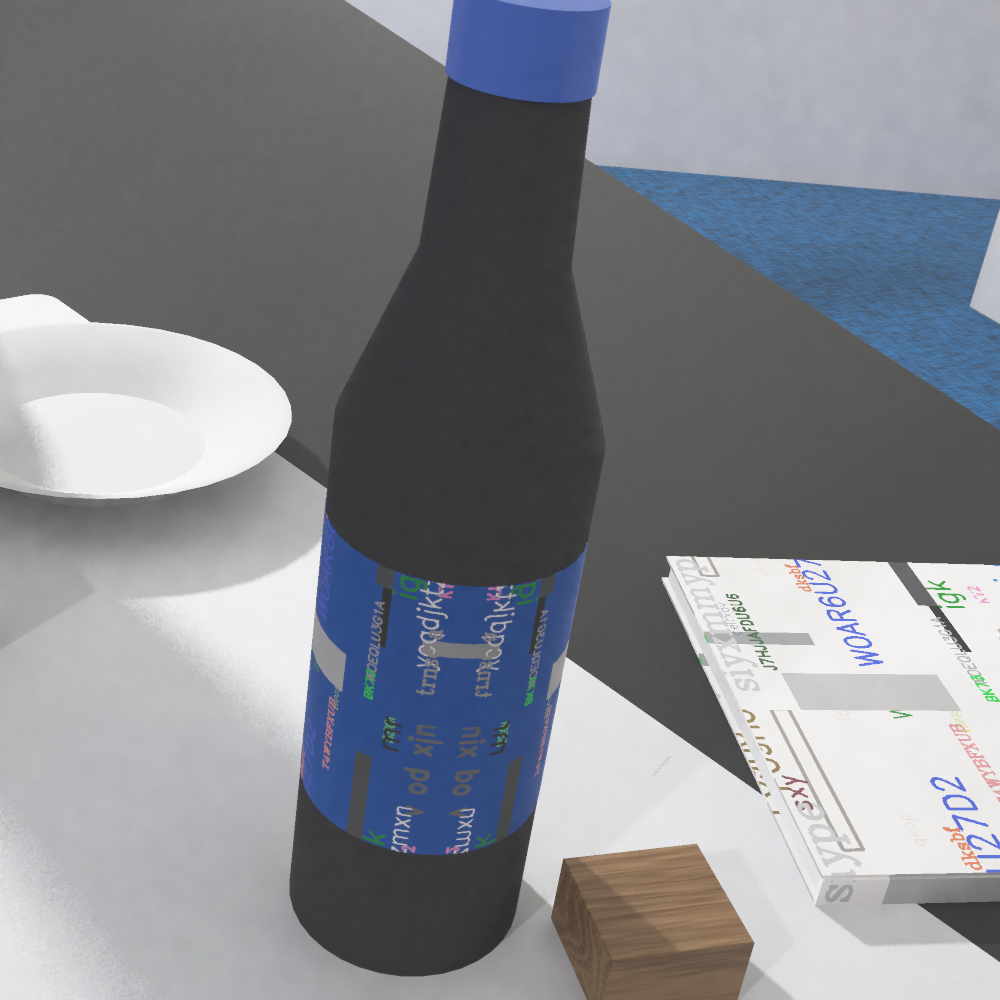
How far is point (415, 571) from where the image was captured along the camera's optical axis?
32.4 cm

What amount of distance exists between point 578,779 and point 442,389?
0.18 metres

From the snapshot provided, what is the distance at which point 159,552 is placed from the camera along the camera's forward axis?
0.53 metres

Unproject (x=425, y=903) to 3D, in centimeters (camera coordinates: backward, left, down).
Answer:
(-36.9, 1.8, 9.6)

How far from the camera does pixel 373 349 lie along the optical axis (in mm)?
324

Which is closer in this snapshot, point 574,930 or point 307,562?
point 574,930

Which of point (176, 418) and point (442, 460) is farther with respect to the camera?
point (176, 418)

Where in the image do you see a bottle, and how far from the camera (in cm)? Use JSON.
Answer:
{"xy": [457, 520], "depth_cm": 31.7}

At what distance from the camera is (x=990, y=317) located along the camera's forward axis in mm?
2920

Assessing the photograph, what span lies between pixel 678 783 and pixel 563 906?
0.08m

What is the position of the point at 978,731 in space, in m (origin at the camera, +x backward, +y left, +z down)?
(-0.488, -0.151, 0.073)

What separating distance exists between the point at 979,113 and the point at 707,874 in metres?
3.45

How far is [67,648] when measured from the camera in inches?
18.76

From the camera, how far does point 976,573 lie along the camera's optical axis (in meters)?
0.58

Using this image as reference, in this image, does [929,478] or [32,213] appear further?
[32,213]

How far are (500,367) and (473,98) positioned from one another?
2.07 inches

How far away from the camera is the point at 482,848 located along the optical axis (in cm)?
36.6

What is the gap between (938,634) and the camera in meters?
0.54
